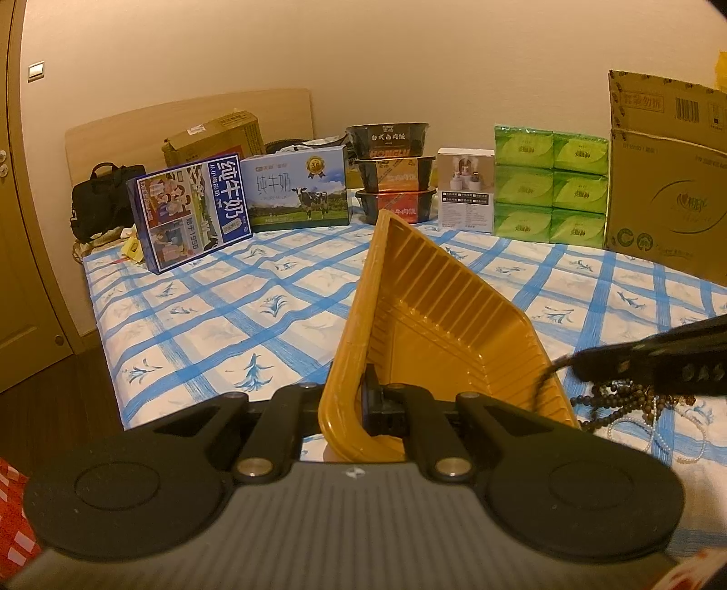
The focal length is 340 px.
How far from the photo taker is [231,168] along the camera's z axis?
0.763m

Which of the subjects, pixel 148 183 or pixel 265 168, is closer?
pixel 148 183

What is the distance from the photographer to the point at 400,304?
13.33 inches

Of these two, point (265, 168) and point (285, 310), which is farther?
point (265, 168)

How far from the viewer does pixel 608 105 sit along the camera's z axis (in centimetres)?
83.6

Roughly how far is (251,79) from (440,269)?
1.686m

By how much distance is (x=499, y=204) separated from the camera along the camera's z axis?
2.193ft

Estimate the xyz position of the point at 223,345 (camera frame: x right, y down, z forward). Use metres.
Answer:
(-0.167, 0.075, 0.408)

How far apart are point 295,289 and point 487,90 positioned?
117.8 centimetres

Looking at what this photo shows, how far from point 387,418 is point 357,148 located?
0.803 m

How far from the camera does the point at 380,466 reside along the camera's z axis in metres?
0.061

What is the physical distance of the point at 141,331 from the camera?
44.7cm

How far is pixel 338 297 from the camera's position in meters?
0.510

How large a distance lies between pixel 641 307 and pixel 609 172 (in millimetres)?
327

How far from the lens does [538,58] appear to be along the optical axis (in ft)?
3.025

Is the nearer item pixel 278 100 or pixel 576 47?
pixel 576 47

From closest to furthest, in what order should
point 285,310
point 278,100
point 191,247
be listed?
point 285,310
point 191,247
point 278,100

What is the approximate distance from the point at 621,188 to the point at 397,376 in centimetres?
64.8

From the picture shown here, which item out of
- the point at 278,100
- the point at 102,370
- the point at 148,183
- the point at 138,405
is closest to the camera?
the point at 138,405

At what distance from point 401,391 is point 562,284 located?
0.499m

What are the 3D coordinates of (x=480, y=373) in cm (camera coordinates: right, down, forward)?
(13.2, 9.0, 32.9)

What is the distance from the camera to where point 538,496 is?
4.5cm

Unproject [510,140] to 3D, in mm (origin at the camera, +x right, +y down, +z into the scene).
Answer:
(330, -310, 611)
